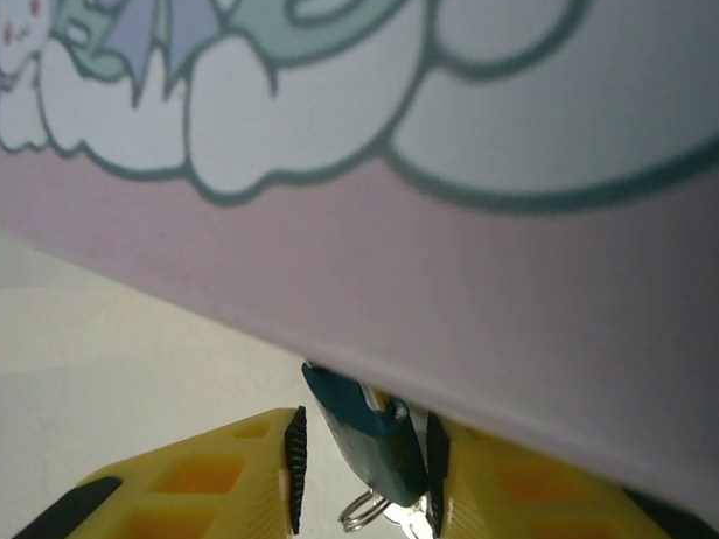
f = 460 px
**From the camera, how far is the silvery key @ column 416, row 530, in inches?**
4.1 in

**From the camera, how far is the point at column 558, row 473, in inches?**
2.7 in

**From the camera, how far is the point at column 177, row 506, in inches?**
2.3 in

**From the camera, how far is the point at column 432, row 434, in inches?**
3.4 in

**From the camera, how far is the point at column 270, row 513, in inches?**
2.5 in

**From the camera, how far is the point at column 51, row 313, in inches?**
7.9 in

